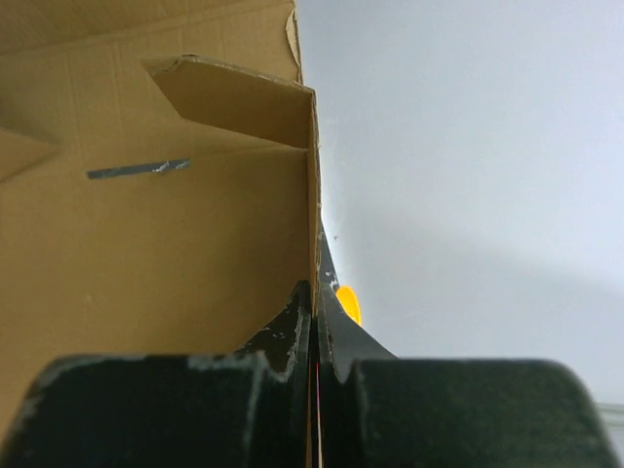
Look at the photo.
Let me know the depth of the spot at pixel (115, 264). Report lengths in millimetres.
175
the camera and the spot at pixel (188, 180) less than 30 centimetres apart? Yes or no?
yes
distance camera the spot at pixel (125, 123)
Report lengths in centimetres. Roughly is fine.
17
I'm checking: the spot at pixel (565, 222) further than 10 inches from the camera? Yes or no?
yes
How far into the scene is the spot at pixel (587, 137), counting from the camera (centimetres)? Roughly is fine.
47
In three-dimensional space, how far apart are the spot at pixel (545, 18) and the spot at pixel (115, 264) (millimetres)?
514
